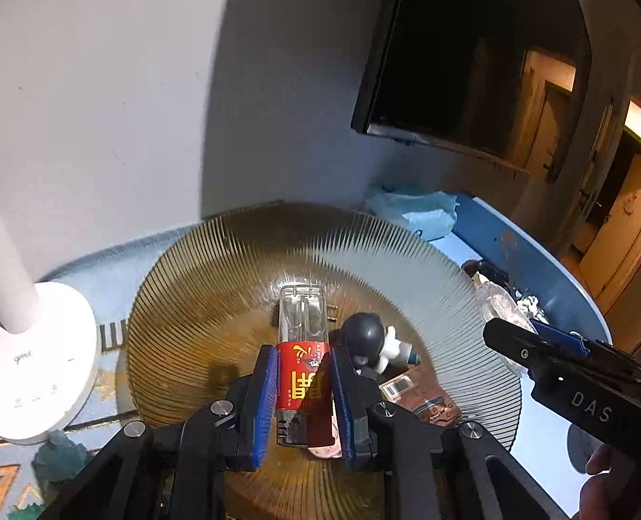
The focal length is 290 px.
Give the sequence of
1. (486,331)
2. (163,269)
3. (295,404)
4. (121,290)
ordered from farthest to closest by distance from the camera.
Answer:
1. (121,290)
2. (163,269)
3. (486,331)
4. (295,404)

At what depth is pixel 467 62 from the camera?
207mm

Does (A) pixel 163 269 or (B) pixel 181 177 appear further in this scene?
(B) pixel 181 177

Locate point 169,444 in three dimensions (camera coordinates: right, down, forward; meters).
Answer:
(-0.040, 0.049, 0.058)

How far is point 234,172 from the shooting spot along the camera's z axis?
0.278m

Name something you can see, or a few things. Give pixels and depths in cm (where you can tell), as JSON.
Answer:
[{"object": "red label", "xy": [303, 356], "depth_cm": 11.4}, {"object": "ribbed amber glass plate", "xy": [192, 304]}]

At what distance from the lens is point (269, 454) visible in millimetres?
156

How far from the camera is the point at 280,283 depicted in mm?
265

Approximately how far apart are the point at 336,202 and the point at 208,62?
0.250m

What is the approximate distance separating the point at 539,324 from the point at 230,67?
495mm

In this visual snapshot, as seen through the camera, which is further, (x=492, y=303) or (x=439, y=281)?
(x=439, y=281)

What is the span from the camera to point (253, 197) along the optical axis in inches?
12.31

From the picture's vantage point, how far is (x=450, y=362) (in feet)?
0.740

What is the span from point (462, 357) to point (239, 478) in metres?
0.197

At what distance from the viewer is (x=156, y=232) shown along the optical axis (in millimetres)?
264

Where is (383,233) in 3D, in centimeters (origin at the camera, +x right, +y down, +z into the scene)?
(6.3, -2.6, 28.3)

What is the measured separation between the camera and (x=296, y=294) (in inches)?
5.52

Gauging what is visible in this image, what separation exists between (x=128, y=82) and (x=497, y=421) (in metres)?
0.366
